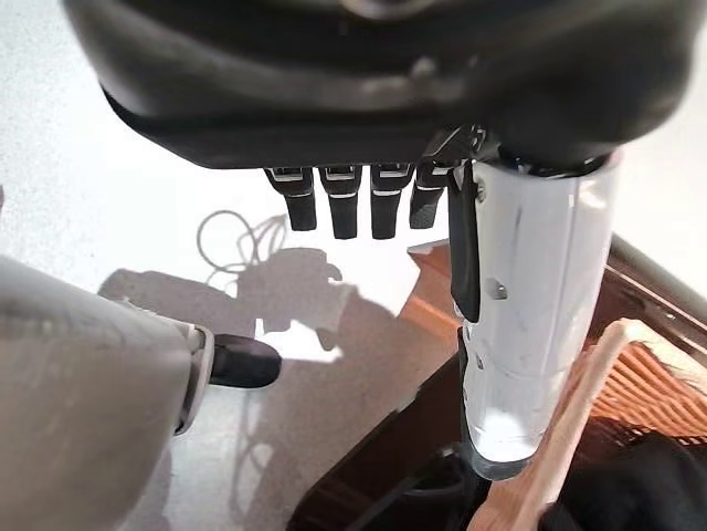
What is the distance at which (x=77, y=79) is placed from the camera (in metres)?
0.476

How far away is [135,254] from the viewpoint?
454 millimetres

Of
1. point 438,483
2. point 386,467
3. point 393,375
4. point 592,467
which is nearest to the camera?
point 592,467

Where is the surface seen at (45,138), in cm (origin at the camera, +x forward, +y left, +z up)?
(44.9, 39.9, 15.4)

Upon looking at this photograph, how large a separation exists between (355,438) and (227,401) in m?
0.184

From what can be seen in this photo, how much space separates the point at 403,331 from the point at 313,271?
0.172 m

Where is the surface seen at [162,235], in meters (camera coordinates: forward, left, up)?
(0.470, 0.262, 0.034)

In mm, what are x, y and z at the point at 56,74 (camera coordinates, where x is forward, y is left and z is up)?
(471, 405, 247)

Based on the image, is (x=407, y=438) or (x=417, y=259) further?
(x=417, y=259)

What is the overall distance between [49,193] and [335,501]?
506 mm

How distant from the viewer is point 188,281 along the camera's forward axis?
47.1 centimetres

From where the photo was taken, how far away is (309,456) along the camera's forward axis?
481 mm

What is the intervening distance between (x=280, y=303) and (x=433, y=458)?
0.305 metres

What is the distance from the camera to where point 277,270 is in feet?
1.692

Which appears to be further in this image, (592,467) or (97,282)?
(97,282)

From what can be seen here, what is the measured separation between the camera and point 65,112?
1.518ft

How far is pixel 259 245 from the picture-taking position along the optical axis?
51.2cm

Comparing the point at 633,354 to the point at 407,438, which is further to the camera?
the point at 407,438

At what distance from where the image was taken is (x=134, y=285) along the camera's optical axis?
17.62 inches

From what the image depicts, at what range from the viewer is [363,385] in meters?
0.527

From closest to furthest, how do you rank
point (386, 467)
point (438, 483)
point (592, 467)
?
point (592, 467), point (438, 483), point (386, 467)

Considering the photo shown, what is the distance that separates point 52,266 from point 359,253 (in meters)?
0.390

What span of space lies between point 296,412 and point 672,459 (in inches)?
16.26
